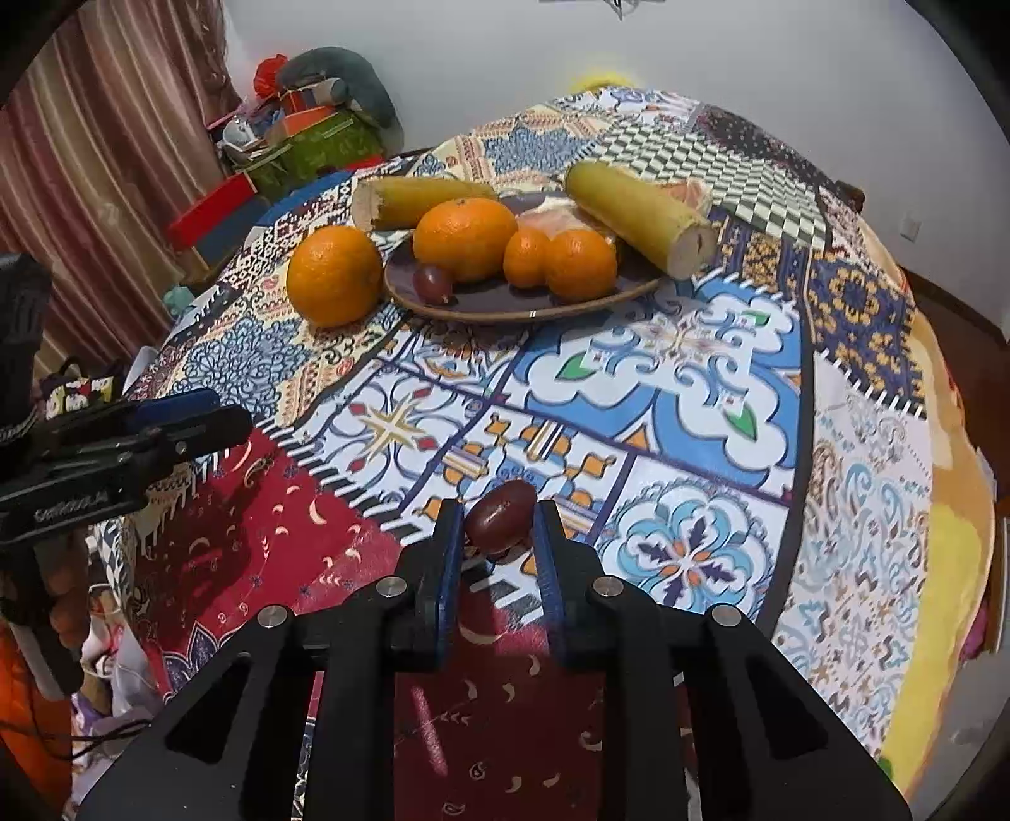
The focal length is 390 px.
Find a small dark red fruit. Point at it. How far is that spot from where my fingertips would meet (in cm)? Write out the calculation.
Where the fingertips would meet: at (496, 527), depth ≈ 12.9 cm
Small dark red fruit: at (501, 513), depth ≈ 11.9 cm
Ahead = object depth − fingertip depth = 11.9 − 12.9 = -1.0 cm
Right of the fingertips ≈ 0.2 cm
Down from the fingertips ≈ -0.7 cm
Total distance = √(ahead² + right² + down²) = √((-1.0)² + 0.2² + (-0.7)²) = 1.2 cm
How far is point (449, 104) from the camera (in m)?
1.178
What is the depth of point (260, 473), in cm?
16.8
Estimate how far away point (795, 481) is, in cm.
11.5
